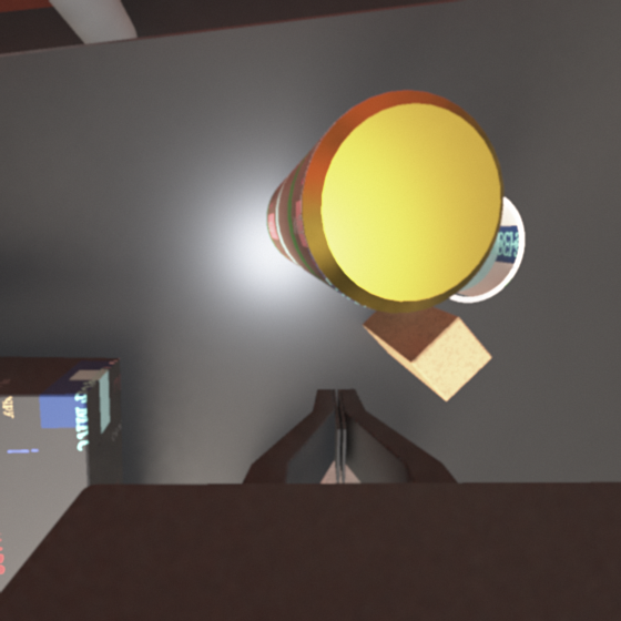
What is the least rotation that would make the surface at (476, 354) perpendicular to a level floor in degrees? 90°.
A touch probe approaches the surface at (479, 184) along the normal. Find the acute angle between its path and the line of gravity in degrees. 0°.
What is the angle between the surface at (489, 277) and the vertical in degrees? 0°.
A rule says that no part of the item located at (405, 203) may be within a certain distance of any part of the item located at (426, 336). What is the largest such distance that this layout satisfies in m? 0.04 meters.
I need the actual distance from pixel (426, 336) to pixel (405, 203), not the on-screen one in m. 0.10 meters.
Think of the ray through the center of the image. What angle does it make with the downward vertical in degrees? 16°.
